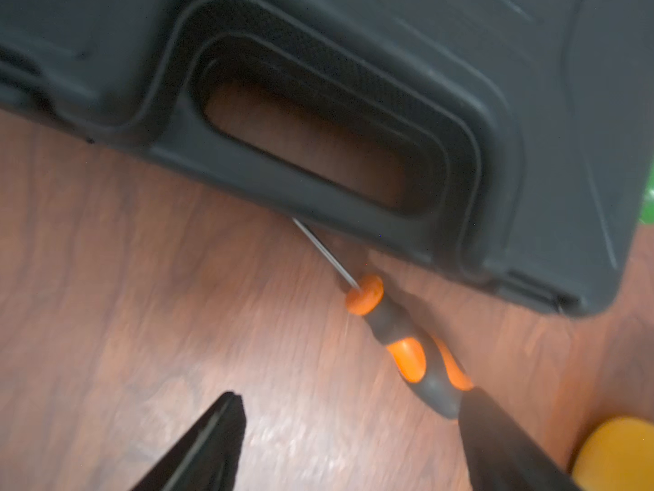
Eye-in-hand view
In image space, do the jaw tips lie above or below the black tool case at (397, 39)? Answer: The jaw tips appear below the black tool case at (397, 39) in the 2D image.
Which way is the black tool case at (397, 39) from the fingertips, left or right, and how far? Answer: Close to 1.1cm to the right.
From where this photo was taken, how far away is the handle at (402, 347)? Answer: Estimated at 13.8cm.
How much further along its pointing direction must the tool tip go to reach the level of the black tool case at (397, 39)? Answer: Around 3.0cm forward.
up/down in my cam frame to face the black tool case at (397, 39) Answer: Needs to go up.
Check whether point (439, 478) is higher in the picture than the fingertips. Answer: No.
